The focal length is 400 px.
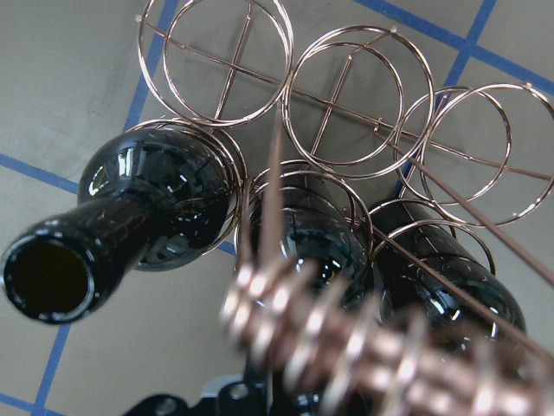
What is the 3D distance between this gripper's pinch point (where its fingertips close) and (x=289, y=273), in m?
0.034

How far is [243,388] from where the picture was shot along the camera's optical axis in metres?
0.112

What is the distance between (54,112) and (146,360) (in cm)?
24.5

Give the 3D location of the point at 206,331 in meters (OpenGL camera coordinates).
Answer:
(-0.073, -0.122, -0.387)

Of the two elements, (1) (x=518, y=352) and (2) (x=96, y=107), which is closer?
(1) (x=518, y=352)

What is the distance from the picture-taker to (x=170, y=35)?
32.3 cm

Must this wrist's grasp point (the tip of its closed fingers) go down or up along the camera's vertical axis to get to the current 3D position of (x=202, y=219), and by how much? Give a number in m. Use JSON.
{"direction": "up", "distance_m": 0.054}

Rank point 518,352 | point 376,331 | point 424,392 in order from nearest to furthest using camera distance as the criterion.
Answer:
point 424,392
point 376,331
point 518,352

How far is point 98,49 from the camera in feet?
1.068

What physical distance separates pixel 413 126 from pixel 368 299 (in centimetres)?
19.9

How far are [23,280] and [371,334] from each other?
0.355 feet

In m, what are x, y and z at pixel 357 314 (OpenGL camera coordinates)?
(0.030, -0.044, -0.161)

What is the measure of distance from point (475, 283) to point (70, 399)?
40.4 cm

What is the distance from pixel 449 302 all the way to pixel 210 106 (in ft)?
0.776

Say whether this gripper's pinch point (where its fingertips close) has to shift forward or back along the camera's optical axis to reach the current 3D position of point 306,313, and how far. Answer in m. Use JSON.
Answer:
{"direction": "back", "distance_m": 0.023}

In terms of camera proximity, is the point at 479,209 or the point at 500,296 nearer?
the point at 500,296

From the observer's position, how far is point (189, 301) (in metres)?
0.379

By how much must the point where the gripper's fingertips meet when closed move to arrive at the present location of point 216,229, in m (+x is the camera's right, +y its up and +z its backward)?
(-0.043, 0.048, -0.036)

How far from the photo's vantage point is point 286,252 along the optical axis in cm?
17.6

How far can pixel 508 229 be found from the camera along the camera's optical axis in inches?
14.42

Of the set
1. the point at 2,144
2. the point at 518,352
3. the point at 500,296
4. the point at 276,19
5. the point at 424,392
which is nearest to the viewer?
the point at 424,392

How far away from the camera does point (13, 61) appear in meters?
0.327

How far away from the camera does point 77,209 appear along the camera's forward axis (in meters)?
0.111

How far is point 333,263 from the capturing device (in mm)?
179

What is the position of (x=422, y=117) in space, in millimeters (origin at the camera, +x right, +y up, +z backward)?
(120, 75, -340)

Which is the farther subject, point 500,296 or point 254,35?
point 254,35

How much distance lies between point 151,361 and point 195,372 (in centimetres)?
4.4
